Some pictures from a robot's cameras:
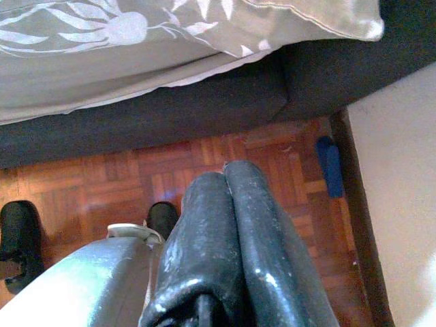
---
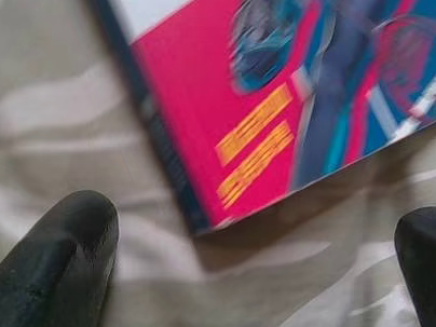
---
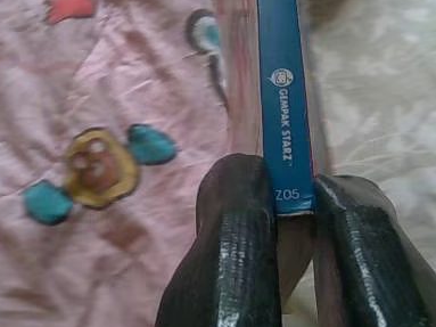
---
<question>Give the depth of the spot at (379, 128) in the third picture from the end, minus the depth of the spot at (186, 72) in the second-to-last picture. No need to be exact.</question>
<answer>44 cm</answer>
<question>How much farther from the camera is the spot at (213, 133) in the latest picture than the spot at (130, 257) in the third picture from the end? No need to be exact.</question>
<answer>19 cm</answer>
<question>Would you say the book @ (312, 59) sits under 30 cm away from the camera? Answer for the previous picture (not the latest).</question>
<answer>yes</answer>
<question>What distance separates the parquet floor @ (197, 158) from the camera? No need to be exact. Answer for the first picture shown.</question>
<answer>approximately 69 cm</answer>
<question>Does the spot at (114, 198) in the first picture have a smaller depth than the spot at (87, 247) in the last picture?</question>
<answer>no</answer>
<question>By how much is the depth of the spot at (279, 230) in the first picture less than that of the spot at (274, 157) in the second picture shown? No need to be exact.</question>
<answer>5 cm</answer>
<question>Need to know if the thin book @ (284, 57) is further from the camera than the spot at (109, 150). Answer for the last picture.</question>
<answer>no</answer>
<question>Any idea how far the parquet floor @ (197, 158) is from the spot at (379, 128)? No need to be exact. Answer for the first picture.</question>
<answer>approximately 41 cm</answer>
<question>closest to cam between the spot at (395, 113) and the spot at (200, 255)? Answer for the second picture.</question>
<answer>the spot at (200, 255)</answer>
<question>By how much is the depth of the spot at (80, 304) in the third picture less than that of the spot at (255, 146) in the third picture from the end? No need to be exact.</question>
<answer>36 cm</answer>
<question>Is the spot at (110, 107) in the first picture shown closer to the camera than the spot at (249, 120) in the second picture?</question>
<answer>no</answer>
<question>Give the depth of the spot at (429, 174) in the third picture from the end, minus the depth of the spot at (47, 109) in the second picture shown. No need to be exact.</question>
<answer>35 cm</answer>
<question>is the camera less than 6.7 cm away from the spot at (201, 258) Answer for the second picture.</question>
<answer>no</answer>
